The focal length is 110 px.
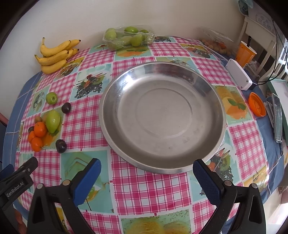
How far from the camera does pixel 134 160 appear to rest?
145 mm

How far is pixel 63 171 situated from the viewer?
6.53 inches

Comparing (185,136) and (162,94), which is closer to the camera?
(185,136)

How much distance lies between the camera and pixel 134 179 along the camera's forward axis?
164mm

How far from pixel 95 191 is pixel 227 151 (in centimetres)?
25.9

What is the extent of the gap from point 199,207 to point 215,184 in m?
0.129

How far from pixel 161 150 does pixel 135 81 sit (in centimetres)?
16.1

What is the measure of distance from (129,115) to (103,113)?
53 mm

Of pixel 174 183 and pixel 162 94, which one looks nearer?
pixel 174 183

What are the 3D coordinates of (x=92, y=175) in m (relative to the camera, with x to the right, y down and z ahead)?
(-0.047, 0.042, 0.082)

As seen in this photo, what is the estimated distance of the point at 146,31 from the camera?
1.049 ft

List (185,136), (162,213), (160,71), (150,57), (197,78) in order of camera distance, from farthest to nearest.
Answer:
(150,57) → (160,71) → (197,78) → (185,136) → (162,213)

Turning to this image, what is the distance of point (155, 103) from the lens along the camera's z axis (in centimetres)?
22.1

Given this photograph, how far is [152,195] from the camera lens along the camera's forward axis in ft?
0.499

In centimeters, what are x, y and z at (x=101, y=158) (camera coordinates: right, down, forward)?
(-7.9, 5.6, 17.9)

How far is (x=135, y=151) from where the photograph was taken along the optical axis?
17.6 cm

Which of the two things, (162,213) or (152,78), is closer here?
(162,213)

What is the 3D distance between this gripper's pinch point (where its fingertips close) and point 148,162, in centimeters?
3.0

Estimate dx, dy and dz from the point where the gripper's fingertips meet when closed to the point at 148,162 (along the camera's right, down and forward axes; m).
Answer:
(0.003, 0.014, 0.026)

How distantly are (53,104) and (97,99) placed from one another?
0.159 meters

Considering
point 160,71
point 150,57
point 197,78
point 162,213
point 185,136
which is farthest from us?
point 150,57

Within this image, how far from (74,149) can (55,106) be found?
0.162m

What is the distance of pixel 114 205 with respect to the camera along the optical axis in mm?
144

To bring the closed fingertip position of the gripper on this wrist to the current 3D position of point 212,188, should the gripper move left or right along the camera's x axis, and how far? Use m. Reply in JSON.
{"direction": "right", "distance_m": 0.049}

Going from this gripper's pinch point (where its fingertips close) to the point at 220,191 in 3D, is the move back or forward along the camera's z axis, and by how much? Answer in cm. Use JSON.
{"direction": "back", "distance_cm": 7.5}

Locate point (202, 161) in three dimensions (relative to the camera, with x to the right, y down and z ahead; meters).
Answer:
(0.053, 0.033, 0.092)

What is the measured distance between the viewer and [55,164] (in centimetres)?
17.0
